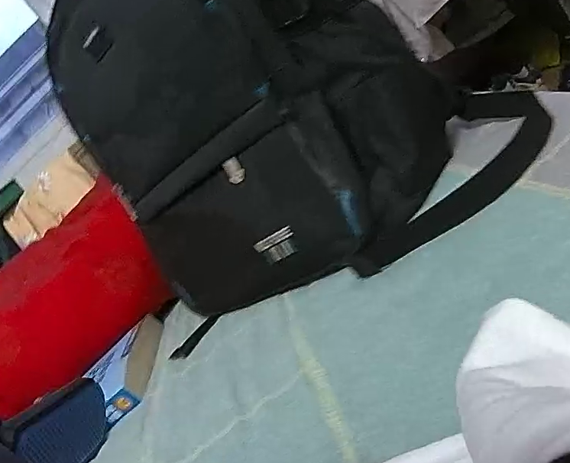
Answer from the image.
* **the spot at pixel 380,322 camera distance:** 349 mm
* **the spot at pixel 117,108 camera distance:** 528 mm
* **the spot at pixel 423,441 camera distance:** 237 mm
